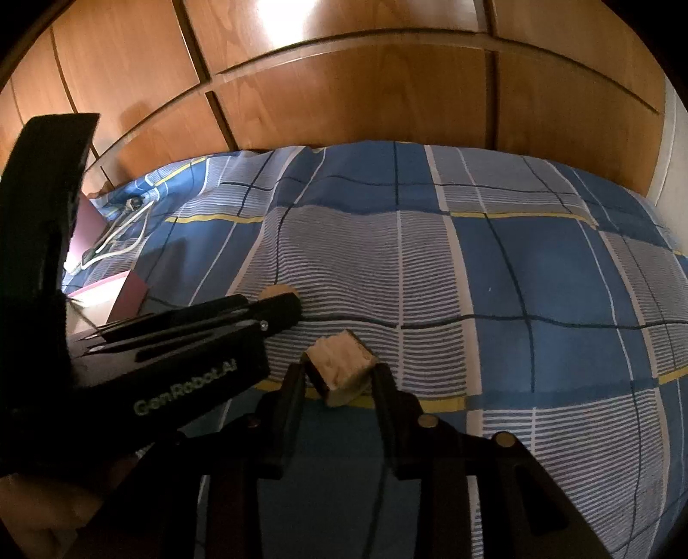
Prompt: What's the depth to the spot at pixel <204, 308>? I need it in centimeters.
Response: 14.0 centimeters

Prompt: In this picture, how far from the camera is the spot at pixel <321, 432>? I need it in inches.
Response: 4.7 inches

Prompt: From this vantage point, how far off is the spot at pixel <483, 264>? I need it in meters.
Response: 0.157 meters

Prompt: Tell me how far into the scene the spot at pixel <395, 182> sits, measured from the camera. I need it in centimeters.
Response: 23.9 centimeters

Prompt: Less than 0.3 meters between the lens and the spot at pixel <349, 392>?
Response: yep

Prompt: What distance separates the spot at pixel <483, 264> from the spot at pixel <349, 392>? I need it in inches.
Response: 4.8 inches

